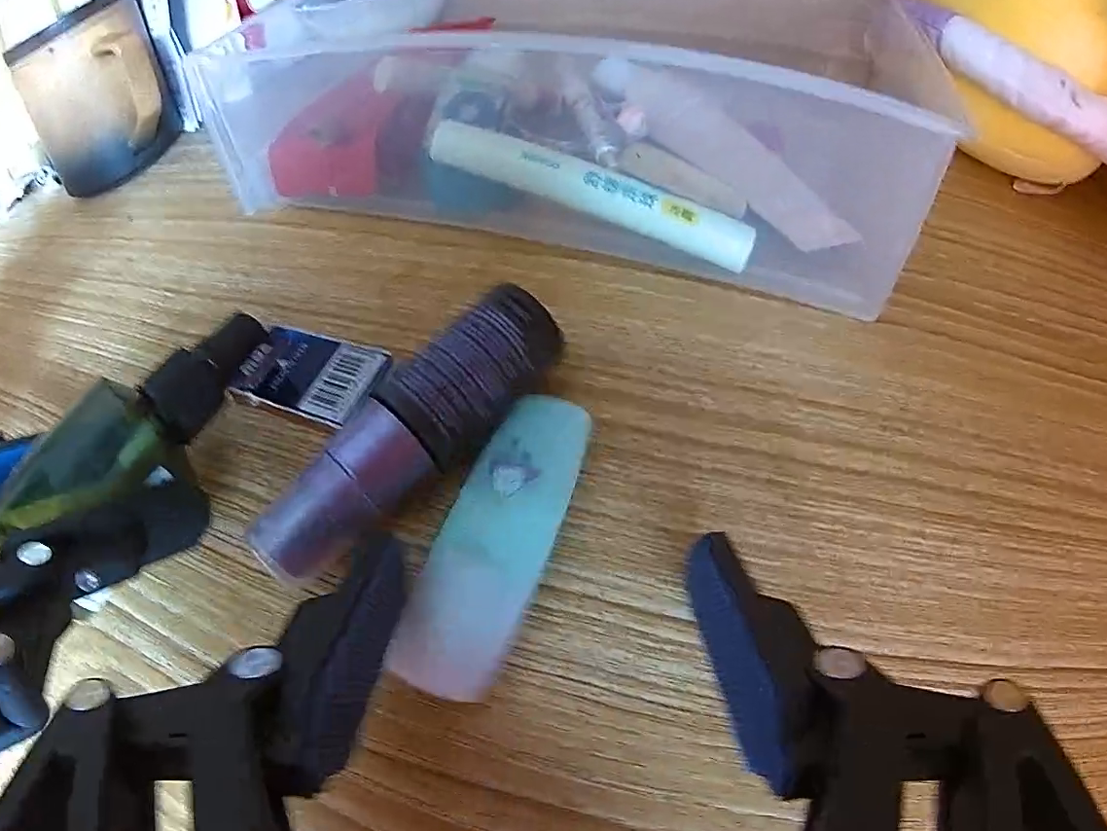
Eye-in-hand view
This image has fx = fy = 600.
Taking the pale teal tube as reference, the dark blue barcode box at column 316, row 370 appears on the left side in the photo.
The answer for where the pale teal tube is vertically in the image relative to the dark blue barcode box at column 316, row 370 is down.
